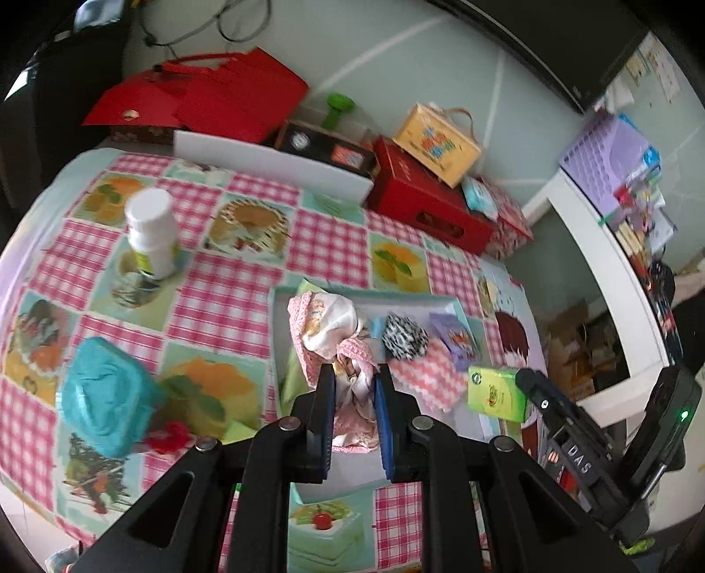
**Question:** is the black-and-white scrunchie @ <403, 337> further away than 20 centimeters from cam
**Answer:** yes

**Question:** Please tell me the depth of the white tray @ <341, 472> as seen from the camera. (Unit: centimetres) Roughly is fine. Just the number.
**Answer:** 24

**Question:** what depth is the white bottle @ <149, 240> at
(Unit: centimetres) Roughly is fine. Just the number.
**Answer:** 21

